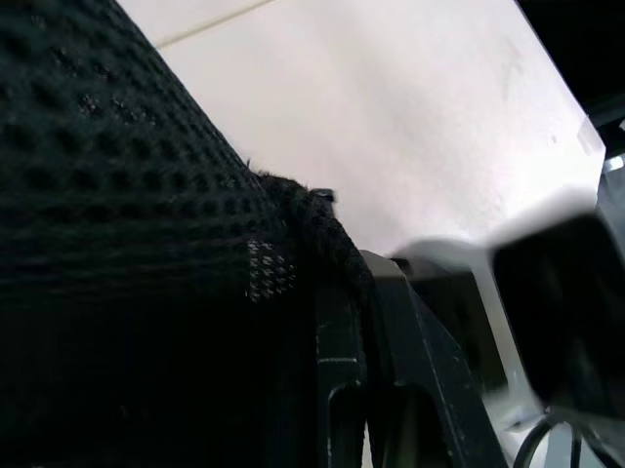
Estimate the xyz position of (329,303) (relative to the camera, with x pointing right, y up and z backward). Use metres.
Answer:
(0.003, -0.012, -0.067)

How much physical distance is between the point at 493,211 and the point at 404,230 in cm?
12.1

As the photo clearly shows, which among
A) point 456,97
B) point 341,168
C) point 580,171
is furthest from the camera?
point 580,171

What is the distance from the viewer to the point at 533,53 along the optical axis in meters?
0.50

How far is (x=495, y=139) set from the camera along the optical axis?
1.260 ft

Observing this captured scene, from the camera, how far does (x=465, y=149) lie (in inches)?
13.81

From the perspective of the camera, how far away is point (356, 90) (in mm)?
293

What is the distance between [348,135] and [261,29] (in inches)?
3.60

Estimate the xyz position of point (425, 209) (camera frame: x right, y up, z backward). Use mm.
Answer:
(87, 21, -299)

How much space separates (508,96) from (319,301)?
450 mm

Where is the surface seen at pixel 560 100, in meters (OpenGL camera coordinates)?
(0.327, 0.178, -0.502)

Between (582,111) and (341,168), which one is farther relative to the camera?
(582,111)

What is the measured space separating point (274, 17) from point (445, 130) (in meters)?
0.17

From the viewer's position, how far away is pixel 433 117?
0.34 metres

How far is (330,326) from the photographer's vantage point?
6.4 cm

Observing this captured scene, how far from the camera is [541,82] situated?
0.48 meters

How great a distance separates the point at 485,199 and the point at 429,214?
83 mm

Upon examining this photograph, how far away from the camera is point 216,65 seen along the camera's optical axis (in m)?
0.23

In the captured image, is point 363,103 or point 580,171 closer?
point 363,103

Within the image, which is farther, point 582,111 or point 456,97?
point 582,111

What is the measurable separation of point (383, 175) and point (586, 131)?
0.42 m

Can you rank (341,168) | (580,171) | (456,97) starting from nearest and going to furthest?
1. (341,168)
2. (456,97)
3. (580,171)

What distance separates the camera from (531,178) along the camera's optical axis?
40.4cm
